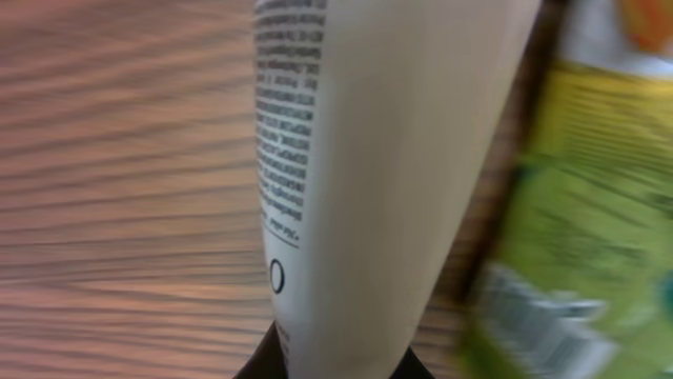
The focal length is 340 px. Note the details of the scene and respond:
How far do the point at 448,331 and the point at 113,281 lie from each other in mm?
146

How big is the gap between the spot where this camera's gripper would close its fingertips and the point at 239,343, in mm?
78

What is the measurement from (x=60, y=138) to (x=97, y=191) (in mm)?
25

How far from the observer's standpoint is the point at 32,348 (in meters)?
0.16

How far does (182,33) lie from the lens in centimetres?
12.1

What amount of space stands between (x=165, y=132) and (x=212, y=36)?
0.132ft

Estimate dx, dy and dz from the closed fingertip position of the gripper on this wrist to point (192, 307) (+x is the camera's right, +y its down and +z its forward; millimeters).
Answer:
(-61, 18, 54)

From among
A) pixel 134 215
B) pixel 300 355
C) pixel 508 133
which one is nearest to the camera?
pixel 300 355

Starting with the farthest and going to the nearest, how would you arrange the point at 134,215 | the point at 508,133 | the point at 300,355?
1. the point at 134,215
2. the point at 508,133
3. the point at 300,355

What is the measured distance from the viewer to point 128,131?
13.2 cm

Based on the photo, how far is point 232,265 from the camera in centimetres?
14.2

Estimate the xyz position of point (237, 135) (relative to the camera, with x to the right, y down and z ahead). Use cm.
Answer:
(-3.6, -2.0, 12.9)

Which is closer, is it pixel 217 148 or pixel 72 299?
pixel 217 148

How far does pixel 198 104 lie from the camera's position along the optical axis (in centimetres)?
12.7

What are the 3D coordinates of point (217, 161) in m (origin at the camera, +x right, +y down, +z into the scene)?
(-0.045, -0.010, 0.132)

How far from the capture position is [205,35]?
121 millimetres

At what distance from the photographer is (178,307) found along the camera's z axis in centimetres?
14.9

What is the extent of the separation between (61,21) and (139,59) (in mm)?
31

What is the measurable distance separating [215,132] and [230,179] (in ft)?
0.06

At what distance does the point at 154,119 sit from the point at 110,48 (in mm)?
29

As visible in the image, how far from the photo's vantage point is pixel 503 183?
12.3 cm

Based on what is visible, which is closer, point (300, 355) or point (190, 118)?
point (300, 355)

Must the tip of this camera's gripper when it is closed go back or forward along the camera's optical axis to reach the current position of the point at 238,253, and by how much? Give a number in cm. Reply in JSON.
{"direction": "forward", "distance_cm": 4.5}

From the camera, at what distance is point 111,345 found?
157mm

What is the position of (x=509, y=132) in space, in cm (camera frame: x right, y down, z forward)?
(6.2, -1.9, 11.9)

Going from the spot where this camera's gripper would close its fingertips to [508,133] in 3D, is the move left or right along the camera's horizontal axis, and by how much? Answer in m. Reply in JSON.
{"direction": "right", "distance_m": 0.062}

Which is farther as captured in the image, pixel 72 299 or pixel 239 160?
pixel 72 299
